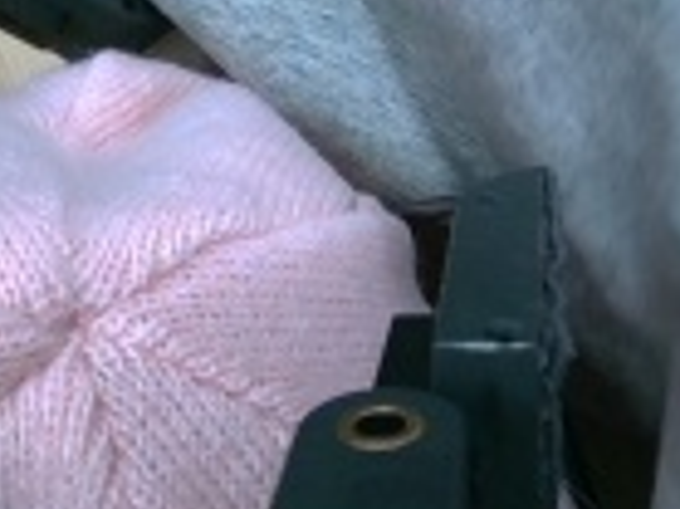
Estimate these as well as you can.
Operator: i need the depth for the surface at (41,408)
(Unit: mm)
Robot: 106 millimetres
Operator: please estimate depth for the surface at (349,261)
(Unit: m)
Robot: 0.108 metres
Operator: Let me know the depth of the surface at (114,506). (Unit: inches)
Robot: 3.8 inches
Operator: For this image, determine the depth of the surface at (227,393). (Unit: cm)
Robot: 10.2 centimetres
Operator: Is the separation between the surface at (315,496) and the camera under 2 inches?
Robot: no
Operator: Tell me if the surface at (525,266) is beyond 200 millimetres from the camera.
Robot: no
